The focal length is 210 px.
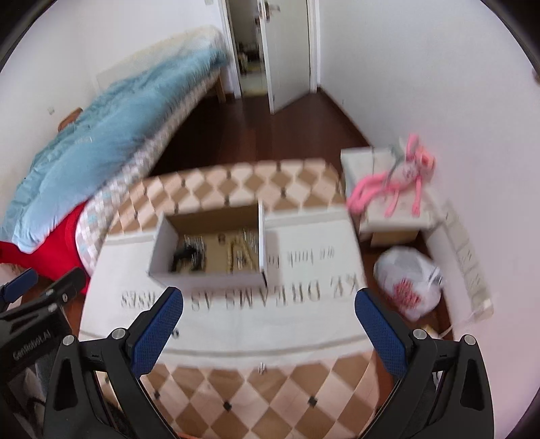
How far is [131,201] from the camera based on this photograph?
47.4 centimetres

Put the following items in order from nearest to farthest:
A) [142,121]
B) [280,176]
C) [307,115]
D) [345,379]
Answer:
[345,379]
[280,176]
[142,121]
[307,115]

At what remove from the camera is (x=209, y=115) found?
1.76 metres

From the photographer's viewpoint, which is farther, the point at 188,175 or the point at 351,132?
the point at 351,132

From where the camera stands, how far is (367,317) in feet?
0.29

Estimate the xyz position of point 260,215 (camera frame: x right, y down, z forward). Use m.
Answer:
(-0.013, -0.021, 0.312)

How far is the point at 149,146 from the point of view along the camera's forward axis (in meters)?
0.65

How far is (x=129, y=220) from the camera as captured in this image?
435mm

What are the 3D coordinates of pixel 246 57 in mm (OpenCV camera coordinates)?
(-439, -3389, 3030)

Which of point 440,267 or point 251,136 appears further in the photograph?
point 251,136

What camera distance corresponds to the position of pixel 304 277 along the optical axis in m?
0.32

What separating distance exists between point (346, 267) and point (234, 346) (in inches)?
8.65

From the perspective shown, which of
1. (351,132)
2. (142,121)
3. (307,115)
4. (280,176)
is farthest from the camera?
(307,115)

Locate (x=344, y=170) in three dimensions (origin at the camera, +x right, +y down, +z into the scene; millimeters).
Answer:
(342, -270, 872)

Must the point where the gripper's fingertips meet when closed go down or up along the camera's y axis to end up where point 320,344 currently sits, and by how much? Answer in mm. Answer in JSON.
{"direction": "down", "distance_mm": 129}

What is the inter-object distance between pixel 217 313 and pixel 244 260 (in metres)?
0.10

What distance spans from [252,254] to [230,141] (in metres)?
1.27

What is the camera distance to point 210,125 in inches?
63.55

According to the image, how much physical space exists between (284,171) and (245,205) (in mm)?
184

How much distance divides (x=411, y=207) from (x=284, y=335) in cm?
71.6

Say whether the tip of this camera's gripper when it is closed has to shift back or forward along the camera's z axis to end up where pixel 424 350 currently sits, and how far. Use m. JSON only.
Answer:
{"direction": "back", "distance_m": 0.078}

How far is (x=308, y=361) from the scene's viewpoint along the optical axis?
248mm

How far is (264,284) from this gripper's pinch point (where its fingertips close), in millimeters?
180

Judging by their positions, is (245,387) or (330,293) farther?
(330,293)

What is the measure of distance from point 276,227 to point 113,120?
2.230ft

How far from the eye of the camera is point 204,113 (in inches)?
70.69

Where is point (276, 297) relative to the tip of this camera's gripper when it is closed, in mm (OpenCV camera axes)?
(11, 67, 181)
